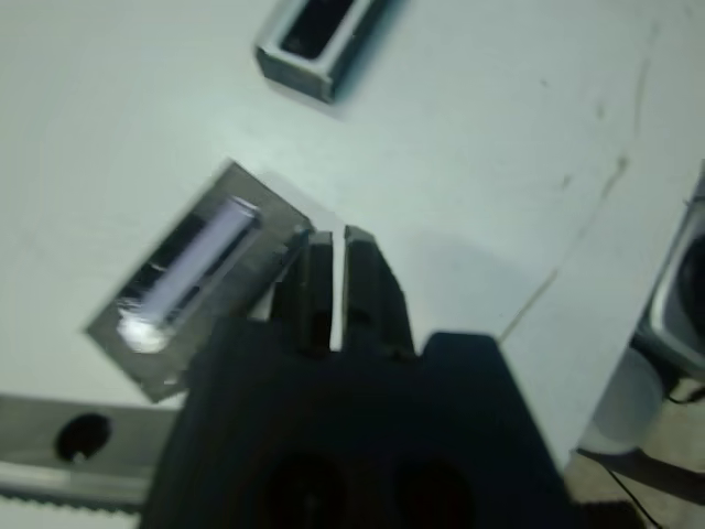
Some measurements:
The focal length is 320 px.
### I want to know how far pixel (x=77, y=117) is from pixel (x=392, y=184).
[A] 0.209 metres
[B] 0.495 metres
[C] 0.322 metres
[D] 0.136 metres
A

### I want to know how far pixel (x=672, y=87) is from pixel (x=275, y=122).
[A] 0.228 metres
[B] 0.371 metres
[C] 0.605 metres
A

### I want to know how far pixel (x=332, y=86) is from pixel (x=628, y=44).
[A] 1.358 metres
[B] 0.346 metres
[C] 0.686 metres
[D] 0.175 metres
D

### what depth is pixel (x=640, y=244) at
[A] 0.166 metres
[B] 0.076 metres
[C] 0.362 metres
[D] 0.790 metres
A

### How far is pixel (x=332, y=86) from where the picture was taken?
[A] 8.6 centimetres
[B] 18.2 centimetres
B

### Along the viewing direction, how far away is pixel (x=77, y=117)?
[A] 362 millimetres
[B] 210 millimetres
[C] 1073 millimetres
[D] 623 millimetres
B

